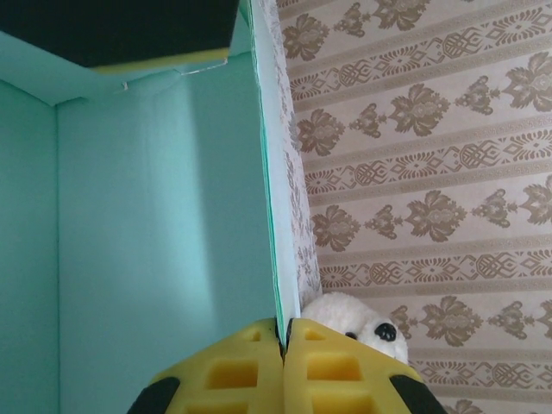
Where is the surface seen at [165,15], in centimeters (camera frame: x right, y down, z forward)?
(-2.2, -3.7, 6.4)

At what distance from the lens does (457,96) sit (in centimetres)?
42.5

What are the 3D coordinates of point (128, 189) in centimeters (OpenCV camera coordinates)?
(-8.5, -1.0, 18.9)

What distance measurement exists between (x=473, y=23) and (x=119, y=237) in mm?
469

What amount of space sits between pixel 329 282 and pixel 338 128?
8.91 inches

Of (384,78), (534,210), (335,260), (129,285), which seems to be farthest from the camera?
(335,260)

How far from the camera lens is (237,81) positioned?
181 millimetres

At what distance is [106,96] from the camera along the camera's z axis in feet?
0.655

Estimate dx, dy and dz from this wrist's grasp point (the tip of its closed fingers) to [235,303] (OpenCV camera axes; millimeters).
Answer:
(-22, 12, 72)

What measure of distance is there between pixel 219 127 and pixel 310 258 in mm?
293

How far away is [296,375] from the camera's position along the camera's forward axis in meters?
0.063

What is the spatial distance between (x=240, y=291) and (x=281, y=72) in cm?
35.0

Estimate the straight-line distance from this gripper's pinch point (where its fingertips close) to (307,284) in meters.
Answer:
0.329

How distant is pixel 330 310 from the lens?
342 mm

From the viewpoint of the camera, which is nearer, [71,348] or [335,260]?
[71,348]

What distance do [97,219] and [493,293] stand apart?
1.495ft

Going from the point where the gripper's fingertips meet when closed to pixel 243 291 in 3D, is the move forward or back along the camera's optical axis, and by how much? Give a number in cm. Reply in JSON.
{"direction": "forward", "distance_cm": 7.3}

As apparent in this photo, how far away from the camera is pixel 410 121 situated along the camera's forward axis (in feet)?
1.466

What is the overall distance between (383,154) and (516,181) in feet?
0.531

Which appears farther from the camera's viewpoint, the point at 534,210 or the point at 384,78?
the point at 384,78

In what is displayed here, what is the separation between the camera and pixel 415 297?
0.460m

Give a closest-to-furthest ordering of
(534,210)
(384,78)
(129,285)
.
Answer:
(129,285)
(534,210)
(384,78)

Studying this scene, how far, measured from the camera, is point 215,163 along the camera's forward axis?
0.180m

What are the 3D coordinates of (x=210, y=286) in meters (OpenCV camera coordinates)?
(-0.035, 0.041, 0.171)

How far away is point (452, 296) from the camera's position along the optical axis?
17.42 inches

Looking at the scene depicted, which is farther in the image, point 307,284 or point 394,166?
point 394,166

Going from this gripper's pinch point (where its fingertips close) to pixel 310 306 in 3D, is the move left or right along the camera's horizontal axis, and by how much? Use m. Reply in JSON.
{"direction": "right", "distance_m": 0.033}
